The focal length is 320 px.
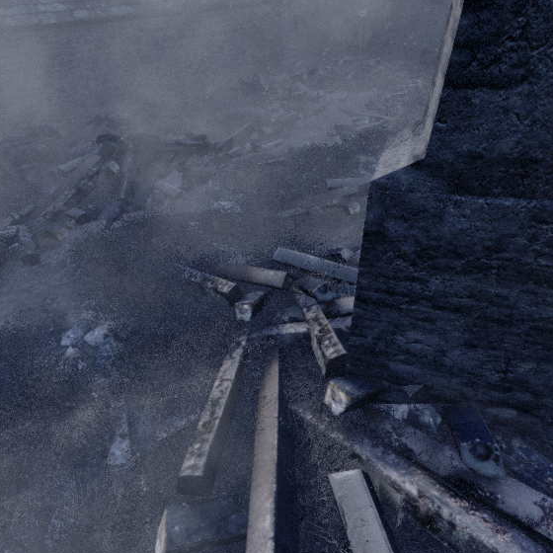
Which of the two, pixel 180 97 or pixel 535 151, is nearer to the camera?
pixel 535 151

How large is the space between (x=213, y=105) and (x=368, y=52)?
27.5ft

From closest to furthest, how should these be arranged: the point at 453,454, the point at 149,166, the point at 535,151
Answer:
the point at 535,151, the point at 453,454, the point at 149,166

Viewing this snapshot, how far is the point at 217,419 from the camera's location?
2394mm

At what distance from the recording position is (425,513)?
2064 mm

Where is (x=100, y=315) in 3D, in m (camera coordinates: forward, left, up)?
(3.94, 2.26, -0.50)

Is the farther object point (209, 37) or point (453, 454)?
point (209, 37)

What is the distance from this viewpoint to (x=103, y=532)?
84.6 inches

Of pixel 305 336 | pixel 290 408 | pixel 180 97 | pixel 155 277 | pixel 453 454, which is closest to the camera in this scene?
pixel 453 454

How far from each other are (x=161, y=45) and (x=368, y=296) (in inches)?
541

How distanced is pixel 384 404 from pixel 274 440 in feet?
3.47

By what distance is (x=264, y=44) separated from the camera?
13.1 m

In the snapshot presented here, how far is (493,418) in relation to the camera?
96.2 inches

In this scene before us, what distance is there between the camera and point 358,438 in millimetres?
2514

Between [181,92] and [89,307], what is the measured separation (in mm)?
11865

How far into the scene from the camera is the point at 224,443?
2.41m

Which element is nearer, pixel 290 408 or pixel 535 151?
pixel 535 151

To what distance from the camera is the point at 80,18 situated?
9.74 meters

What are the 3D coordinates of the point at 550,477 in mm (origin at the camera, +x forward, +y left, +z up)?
(2255, -1853, -1363)

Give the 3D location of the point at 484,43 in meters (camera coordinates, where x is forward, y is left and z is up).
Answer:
(1.13, -0.72, 0.81)

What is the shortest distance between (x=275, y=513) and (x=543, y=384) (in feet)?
5.95

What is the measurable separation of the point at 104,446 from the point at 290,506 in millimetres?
1754

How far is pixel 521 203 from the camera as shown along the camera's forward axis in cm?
142
